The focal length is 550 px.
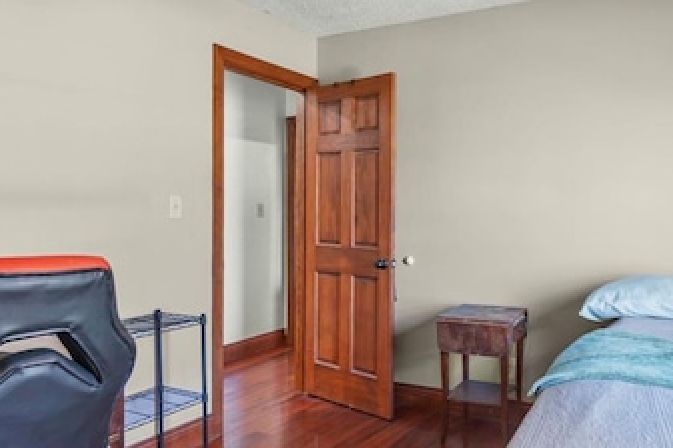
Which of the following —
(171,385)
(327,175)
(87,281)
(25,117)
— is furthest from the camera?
(327,175)

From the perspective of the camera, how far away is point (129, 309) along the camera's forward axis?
292 cm

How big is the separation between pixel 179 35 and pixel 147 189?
33.5 inches

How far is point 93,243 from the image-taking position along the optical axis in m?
2.77

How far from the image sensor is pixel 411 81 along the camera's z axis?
3.66m

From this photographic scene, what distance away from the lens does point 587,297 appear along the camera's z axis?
9.26ft

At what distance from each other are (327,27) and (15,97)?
6.57 ft

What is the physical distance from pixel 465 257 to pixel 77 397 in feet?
8.33

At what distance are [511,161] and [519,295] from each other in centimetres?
83

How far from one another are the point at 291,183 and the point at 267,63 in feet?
6.17

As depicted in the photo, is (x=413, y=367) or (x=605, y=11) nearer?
(x=605, y=11)

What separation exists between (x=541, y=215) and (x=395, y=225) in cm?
97

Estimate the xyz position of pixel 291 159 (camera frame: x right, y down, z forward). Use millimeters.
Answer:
(-376, -614, 5325)

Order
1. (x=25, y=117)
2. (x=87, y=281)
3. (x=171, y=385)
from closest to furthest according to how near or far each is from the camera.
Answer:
1. (x=87, y=281)
2. (x=25, y=117)
3. (x=171, y=385)

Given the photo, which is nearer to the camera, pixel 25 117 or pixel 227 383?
pixel 25 117

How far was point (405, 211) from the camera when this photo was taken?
3.70 m

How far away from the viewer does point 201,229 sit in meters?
3.27

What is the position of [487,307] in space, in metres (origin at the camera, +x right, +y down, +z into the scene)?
(0.93, 0.50, 3.23)

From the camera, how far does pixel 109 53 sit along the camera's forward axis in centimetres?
282

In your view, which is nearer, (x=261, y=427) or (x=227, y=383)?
(x=261, y=427)

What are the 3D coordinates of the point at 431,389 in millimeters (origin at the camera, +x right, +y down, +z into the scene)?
(642, 1078, 3546)

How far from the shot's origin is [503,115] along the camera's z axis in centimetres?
328

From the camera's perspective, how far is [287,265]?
5.40 meters
